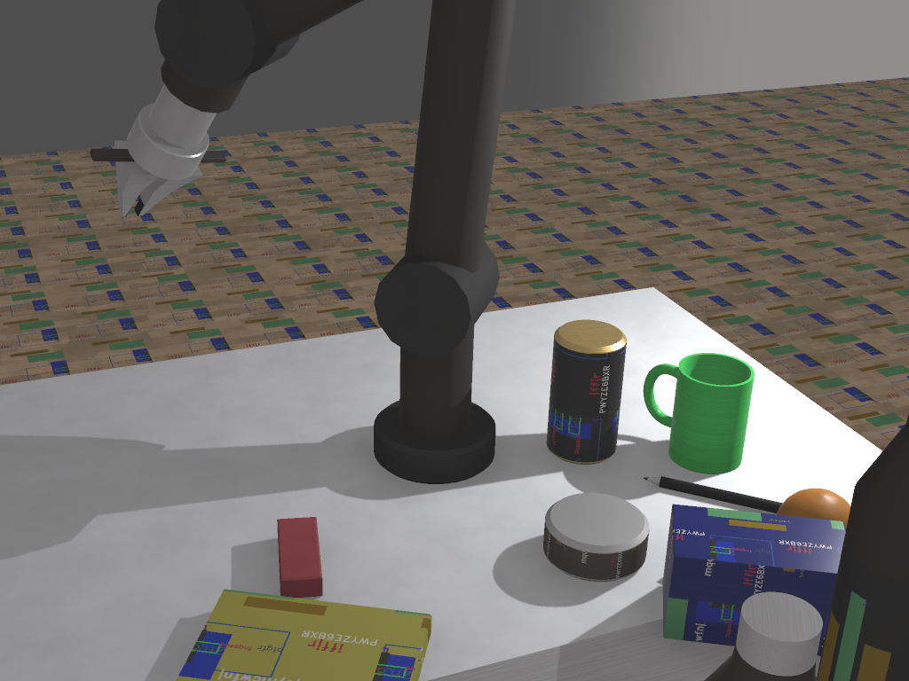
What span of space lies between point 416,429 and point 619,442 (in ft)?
0.68

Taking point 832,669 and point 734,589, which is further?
point 734,589

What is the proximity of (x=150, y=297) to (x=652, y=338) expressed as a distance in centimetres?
255.5

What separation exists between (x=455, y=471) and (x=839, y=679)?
409 mm

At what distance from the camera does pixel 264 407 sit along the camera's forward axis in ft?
4.09

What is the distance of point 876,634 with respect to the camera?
0.78 m

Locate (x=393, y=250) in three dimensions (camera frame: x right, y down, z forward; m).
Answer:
(-0.199, -0.295, 4.107)

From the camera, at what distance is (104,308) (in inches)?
142.99

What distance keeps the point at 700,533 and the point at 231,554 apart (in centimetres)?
37.7

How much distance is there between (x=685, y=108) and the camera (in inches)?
229.29

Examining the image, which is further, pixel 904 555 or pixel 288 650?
pixel 288 650

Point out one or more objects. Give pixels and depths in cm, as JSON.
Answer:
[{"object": "pen", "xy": [715, 494], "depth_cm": 111.2}, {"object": "box", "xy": [743, 567], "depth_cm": 90.2}]

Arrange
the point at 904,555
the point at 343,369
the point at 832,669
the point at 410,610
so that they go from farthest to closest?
the point at 343,369
the point at 410,610
the point at 832,669
the point at 904,555

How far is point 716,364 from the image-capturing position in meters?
1.18

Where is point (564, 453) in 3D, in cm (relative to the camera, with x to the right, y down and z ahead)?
(10.2, 10.5, 116.3)

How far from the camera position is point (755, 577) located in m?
0.90

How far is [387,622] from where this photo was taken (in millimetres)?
925

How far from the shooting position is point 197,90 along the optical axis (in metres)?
1.02
